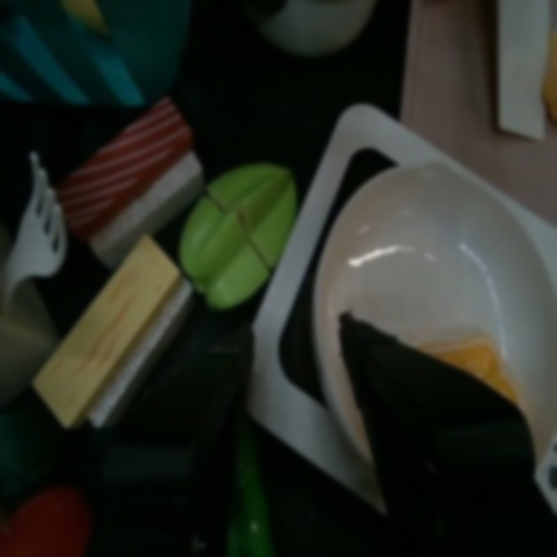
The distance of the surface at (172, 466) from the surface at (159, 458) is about 0.3 cm.
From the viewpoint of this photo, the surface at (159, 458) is 7.1 cm away.
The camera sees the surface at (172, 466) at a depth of 7.0 cm.
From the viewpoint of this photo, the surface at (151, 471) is 7.0 cm away.
